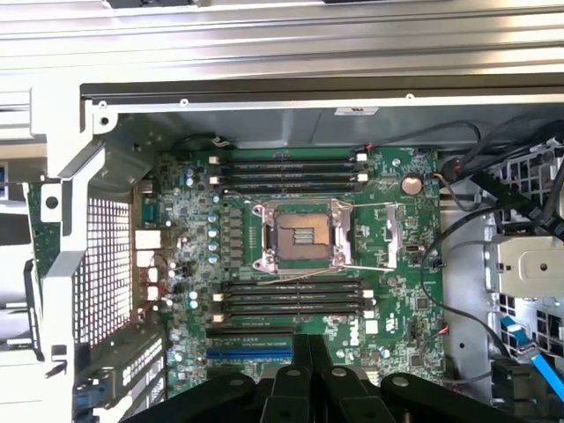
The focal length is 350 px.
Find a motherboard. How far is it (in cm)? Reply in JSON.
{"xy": [285, 242], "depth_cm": 35.6}
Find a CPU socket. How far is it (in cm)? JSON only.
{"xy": [304, 231], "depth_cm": 35.7}
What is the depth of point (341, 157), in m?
0.36
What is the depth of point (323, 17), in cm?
38.4
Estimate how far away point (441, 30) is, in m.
0.38
